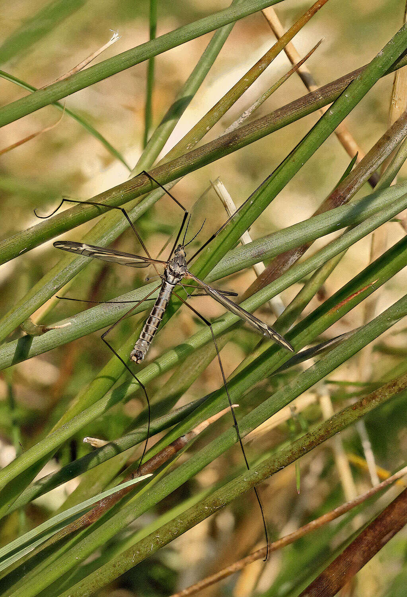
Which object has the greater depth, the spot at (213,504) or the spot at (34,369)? the spot at (34,369)
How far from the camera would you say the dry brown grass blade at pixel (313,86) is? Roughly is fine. 8 centimeters
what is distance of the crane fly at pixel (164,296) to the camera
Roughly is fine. 6 centimeters
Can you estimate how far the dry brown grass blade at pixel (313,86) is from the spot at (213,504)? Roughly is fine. 7 centimeters
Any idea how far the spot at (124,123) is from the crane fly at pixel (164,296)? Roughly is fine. 4 centimeters
